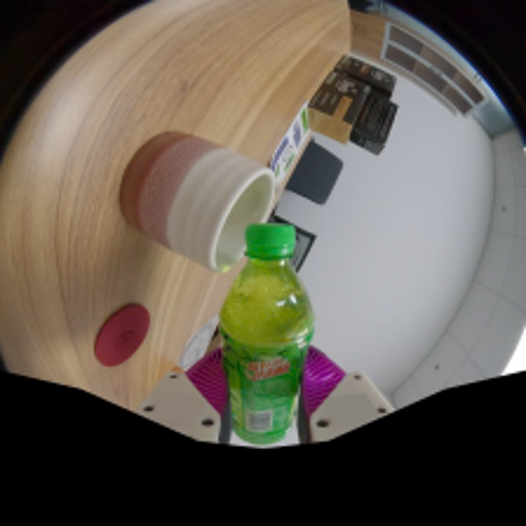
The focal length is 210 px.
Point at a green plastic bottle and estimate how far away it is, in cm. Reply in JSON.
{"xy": [266, 329], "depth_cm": 9.1}
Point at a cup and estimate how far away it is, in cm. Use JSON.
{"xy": [198, 196], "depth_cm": 9.1}
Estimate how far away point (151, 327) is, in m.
0.23
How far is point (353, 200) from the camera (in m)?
1.42
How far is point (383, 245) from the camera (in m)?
1.41
